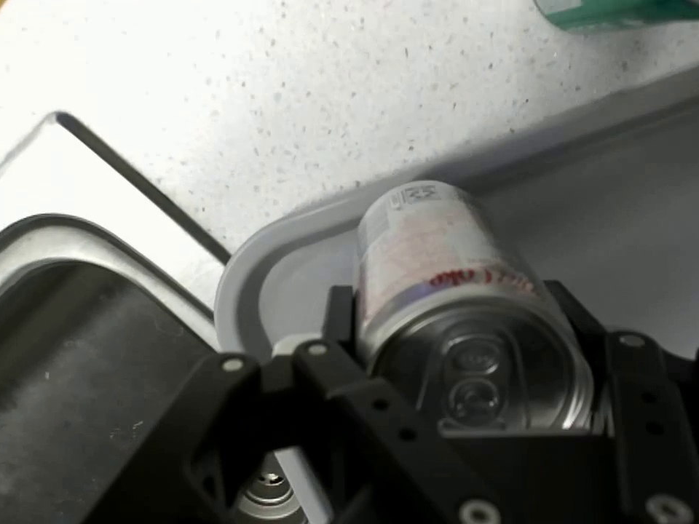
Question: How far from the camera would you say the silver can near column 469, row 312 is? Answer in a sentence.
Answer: It's 0.128 metres away.

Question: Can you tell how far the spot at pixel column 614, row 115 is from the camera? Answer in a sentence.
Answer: I'd estimate 0.236 metres.

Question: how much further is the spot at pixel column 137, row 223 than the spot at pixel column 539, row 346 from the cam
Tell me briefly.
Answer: Just about 0.139 metres.

